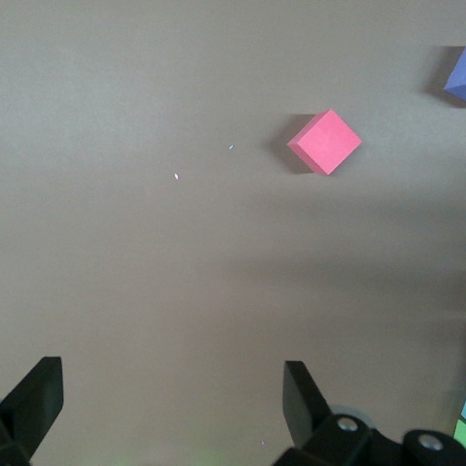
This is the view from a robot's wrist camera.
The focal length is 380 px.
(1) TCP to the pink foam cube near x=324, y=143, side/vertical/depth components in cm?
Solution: 17.5 cm to the right, 15.5 cm up and 33.7 cm forward
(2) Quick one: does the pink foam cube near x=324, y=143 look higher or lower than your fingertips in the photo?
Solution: higher
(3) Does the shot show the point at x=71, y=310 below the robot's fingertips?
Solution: no
